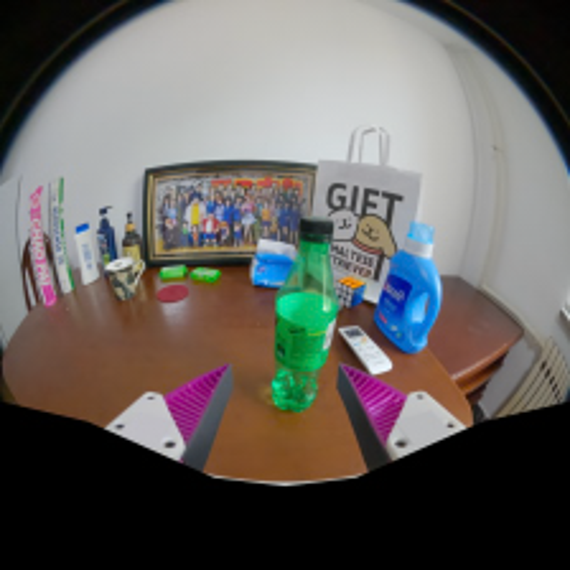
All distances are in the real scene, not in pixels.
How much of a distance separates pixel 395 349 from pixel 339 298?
196 mm

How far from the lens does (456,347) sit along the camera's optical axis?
0.476 m

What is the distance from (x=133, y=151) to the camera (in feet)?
1.861

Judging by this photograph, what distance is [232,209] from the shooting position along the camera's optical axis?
68.8 cm

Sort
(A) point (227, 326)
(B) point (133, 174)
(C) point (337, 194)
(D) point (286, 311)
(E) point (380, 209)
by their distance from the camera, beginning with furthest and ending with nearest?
(B) point (133, 174) → (C) point (337, 194) → (E) point (380, 209) → (A) point (227, 326) → (D) point (286, 311)

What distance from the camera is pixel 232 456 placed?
199mm

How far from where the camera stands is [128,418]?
6.6cm

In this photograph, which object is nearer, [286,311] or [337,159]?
[286,311]

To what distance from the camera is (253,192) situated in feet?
2.247

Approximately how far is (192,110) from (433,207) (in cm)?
112.2

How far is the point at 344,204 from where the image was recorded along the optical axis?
0.543 metres

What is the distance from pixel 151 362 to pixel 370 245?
1.767ft

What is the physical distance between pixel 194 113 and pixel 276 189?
1.436ft

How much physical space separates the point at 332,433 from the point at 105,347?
438 mm

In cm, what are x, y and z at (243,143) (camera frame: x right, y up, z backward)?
(-14.7, 48.7, -65.1)

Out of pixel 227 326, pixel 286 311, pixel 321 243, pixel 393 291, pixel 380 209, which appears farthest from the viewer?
pixel 380 209

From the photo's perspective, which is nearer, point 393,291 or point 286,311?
point 286,311

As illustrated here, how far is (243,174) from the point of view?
664mm

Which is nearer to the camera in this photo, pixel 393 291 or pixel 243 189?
pixel 393 291

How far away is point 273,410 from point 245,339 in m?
0.165

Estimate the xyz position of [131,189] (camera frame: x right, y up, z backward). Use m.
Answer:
(-0.585, 0.359, -0.631)

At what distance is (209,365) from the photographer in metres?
0.339

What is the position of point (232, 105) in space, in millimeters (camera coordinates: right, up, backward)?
(-186, 632, -576)
